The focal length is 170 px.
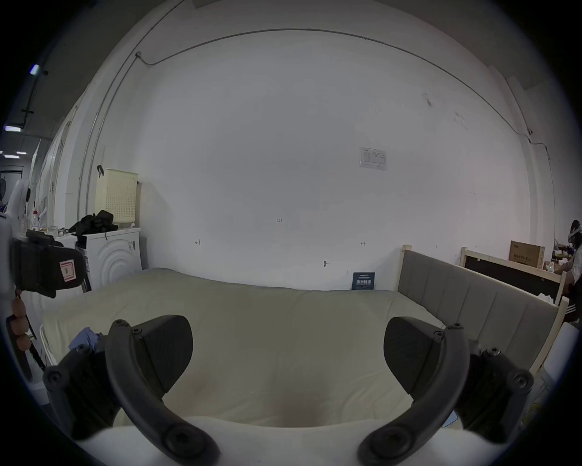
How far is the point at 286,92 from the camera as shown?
1.072 metres

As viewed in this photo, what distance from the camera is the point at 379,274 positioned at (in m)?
1.175

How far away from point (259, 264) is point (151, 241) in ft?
3.450

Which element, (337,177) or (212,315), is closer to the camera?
(212,315)

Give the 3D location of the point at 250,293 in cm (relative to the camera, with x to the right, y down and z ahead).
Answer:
(-25.2, 37.1, 101.1)

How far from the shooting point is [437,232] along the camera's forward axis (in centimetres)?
112.9

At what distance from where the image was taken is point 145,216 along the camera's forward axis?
3.977 ft

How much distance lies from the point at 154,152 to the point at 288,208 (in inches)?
54.72

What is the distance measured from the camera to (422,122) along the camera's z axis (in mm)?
1044

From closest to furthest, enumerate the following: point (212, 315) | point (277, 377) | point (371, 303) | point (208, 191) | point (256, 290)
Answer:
1. point (277, 377)
2. point (212, 315)
3. point (371, 303)
4. point (256, 290)
5. point (208, 191)

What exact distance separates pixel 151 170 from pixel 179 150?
376 mm

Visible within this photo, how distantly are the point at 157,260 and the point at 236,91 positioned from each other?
1.616 meters

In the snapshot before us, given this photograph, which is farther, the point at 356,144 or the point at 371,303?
the point at 356,144

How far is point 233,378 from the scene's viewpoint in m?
0.375

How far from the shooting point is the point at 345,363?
46.2cm

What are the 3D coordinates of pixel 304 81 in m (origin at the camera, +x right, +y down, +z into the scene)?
(0.112, -1.245, 1.055)

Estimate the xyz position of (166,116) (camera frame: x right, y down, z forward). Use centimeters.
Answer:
(-119.3, -111.4, 111.0)

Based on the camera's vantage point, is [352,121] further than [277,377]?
Yes

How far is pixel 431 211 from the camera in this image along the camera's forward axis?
3.673ft

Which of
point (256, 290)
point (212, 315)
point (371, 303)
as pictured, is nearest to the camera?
point (212, 315)

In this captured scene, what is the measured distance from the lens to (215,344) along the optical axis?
1.681 ft

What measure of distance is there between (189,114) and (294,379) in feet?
6.146

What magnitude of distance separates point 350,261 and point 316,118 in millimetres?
1080
